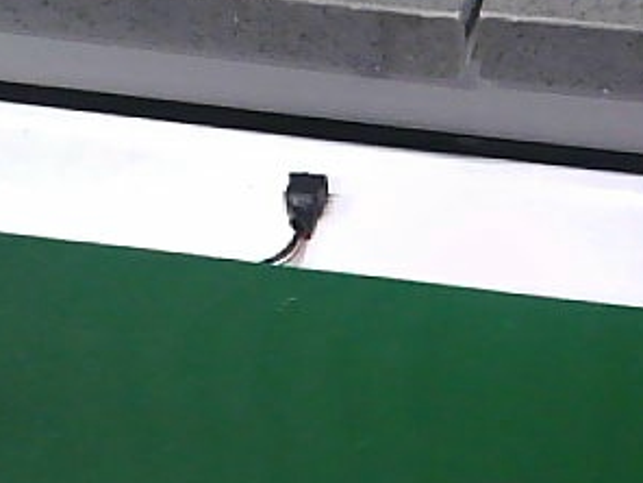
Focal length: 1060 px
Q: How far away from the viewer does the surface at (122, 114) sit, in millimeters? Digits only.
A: 658
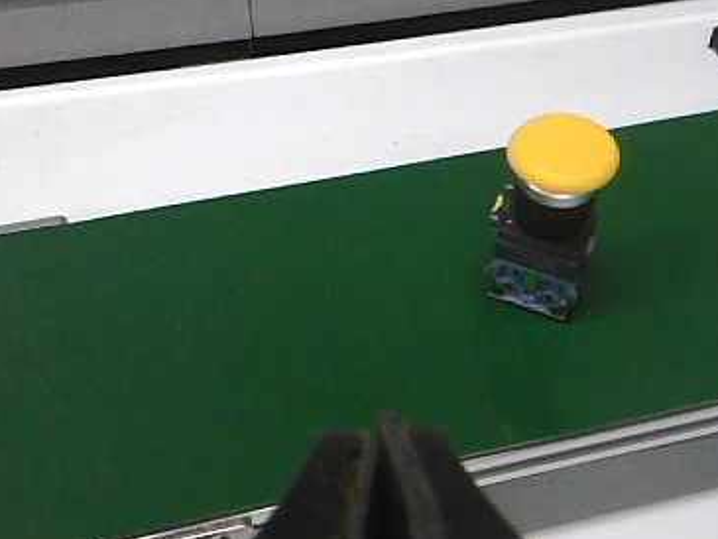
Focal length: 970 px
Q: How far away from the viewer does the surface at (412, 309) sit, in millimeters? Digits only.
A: 381
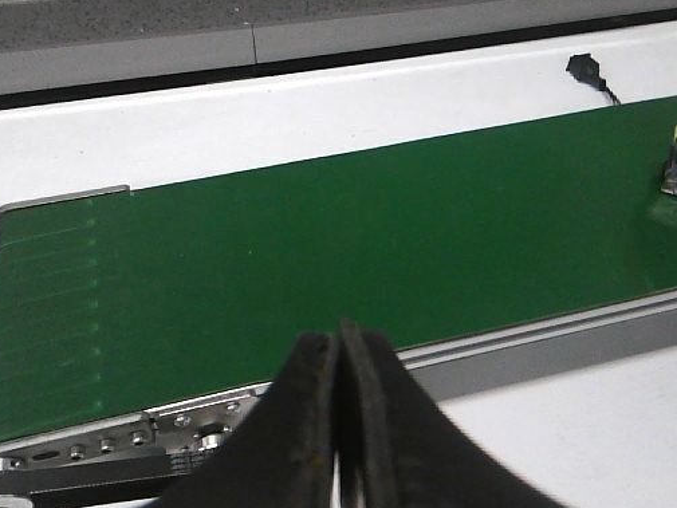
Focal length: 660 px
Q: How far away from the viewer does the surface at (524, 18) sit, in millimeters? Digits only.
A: 613
